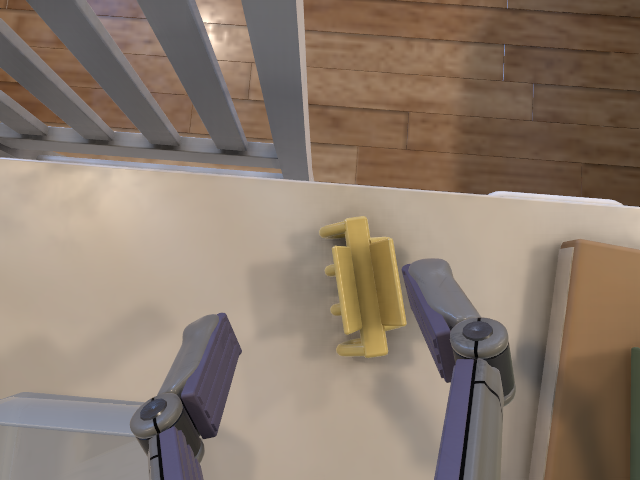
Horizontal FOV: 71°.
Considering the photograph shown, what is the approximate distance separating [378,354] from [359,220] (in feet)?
0.21

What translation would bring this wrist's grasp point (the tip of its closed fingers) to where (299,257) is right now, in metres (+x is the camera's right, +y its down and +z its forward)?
(-0.011, -0.017, 0.116)

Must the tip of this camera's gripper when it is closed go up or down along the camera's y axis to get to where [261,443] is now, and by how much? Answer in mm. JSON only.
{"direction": "down", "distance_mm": 80}

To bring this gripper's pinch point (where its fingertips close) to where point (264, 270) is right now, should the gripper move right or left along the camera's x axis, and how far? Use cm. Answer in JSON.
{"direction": "left", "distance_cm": 3.0}

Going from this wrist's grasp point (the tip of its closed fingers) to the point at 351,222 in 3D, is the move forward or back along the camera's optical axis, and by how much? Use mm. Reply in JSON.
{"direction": "forward", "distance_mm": 90}

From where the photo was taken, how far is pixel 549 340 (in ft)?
0.76

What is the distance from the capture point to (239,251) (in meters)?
0.24

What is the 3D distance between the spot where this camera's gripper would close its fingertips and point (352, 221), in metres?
0.10

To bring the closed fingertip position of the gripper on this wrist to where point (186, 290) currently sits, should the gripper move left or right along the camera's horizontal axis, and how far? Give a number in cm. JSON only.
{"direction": "left", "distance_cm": 7.2}

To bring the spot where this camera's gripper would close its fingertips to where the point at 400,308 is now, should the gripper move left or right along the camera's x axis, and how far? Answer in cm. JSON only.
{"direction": "right", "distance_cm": 3.6}

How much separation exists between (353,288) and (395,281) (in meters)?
0.02

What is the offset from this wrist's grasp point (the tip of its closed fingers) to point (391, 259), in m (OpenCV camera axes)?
(0.032, -0.017, 0.073)

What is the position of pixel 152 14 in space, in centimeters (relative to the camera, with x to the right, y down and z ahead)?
(-11.0, -14.8, 29.3)

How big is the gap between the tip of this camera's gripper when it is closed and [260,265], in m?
0.12

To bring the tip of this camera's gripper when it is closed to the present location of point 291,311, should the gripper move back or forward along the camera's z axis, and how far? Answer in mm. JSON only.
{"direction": "forward", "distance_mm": 113}

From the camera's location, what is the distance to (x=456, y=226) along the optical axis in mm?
244

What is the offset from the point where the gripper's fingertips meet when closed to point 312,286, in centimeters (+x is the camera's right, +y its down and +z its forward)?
(-0.4, -0.1, 11.5)

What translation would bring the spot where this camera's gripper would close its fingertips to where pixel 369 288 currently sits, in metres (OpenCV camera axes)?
(0.024, -0.003, 0.086)

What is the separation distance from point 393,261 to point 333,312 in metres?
0.04

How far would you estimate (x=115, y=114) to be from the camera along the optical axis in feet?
3.53
